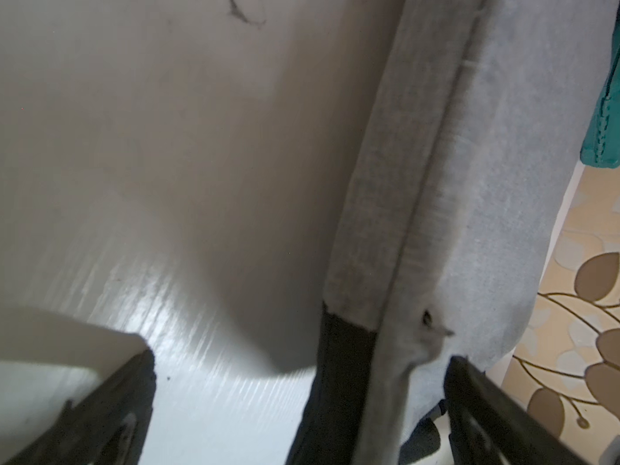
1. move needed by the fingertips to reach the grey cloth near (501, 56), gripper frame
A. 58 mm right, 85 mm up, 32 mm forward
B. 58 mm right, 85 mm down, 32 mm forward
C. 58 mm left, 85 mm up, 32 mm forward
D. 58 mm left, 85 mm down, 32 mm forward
A
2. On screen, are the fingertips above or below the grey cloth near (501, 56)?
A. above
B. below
B
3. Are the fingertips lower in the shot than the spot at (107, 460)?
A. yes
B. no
B
